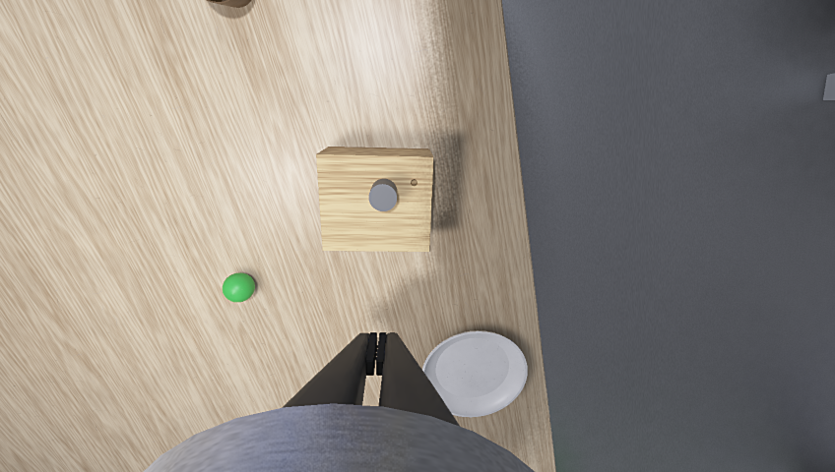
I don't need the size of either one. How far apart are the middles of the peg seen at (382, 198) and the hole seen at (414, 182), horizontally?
about 3.5 cm
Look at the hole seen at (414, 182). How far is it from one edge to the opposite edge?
about 0.8 cm
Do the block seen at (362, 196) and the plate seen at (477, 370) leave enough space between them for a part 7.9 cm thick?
yes
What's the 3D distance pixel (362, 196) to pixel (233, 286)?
about 21.9 cm
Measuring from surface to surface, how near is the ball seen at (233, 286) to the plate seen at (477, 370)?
about 26.2 cm
